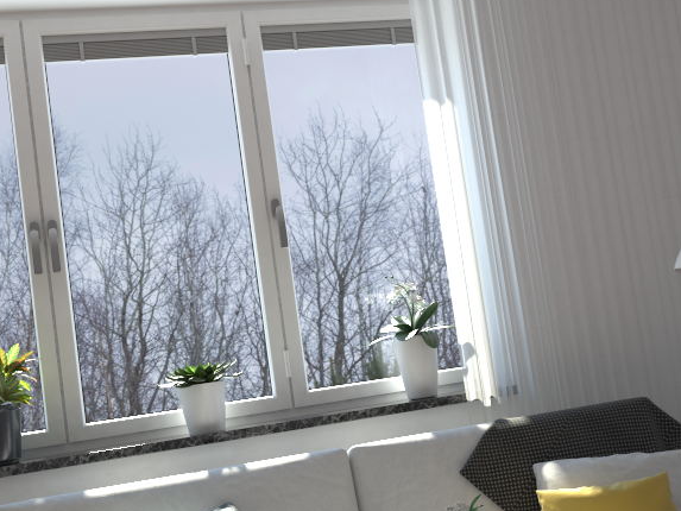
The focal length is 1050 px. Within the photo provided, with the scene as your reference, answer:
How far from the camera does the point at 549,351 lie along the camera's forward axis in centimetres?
364

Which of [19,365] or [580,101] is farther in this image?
[580,101]

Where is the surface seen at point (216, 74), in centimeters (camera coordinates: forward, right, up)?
(386, -45, 66)

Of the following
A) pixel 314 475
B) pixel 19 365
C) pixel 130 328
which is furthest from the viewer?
pixel 130 328

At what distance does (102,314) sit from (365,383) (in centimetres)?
95

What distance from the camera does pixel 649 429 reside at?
11.1 feet

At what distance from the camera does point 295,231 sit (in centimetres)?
385

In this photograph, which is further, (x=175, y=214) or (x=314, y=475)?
(x=175, y=214)

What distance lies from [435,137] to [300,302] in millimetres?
766

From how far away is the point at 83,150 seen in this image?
12.2ft

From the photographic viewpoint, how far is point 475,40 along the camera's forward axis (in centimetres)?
373

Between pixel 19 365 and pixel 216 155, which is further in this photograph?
pixel 216 155

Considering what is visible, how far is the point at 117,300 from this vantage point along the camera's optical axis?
368 cm

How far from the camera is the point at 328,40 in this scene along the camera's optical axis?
395 centimetres

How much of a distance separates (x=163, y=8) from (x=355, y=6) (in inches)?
27.9

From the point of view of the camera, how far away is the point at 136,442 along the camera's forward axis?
11.6 feet

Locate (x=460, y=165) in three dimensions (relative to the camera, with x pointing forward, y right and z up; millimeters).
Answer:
(3680, 422, 315)

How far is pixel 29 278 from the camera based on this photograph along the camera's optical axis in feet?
11.9

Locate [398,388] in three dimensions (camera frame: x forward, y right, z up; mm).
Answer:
(3816, 212, -481)

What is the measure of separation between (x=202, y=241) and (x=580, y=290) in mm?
1352

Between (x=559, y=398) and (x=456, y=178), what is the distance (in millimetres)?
843

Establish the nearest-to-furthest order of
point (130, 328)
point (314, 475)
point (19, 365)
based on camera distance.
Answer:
point (314, 475), point (19, 365), point (130, 328)

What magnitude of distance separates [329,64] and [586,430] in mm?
1644
